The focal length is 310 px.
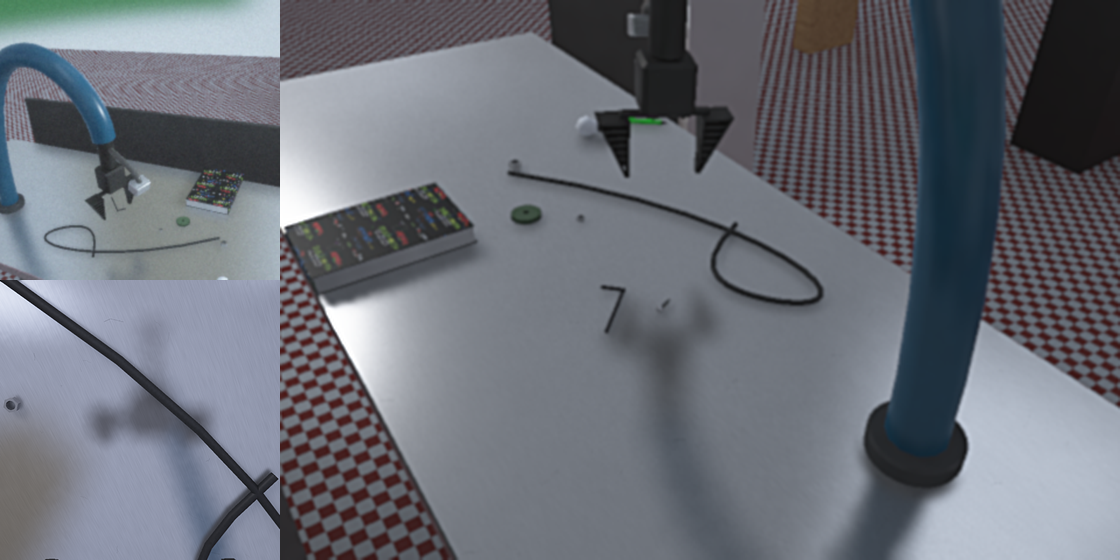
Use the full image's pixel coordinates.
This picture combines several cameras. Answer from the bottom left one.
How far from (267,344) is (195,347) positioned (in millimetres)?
48

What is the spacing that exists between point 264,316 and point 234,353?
29 mm

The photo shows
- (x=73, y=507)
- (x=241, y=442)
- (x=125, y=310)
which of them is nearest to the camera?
(x=125, y=310)

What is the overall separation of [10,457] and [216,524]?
17.1 centimetres

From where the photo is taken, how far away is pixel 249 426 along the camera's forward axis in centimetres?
22.2

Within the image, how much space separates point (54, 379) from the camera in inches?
8.57

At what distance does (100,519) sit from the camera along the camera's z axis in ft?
0.814

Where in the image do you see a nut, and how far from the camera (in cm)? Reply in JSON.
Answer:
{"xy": [8, 406], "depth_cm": 22.2}

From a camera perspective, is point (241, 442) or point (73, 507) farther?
point (73, 507)

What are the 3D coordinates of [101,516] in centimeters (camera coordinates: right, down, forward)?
(-3.1, 7.8, 24.7)

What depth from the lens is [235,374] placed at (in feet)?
0.696

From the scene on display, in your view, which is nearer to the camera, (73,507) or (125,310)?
(125,310)

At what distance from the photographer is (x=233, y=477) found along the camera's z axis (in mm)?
234

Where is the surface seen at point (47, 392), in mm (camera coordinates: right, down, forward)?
(-66, -20, 221)

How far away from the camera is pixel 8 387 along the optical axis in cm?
22.0

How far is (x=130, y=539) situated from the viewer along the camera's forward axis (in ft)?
0.828

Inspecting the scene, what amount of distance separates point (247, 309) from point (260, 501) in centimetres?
13.9

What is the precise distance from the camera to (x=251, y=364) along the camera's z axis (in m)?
0.210
